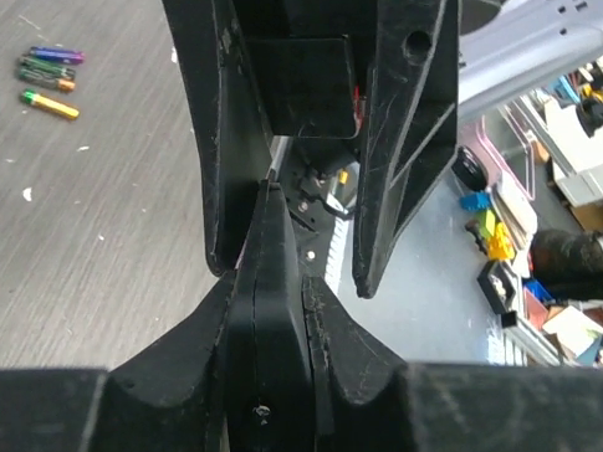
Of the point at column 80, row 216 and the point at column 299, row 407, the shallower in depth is the point at column 299, row 407.
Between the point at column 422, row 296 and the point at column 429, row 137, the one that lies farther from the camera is the point at column 422, row 296.
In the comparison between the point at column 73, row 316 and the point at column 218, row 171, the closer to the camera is the point at column 218, row 171.
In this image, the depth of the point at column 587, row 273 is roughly 3023 mm.
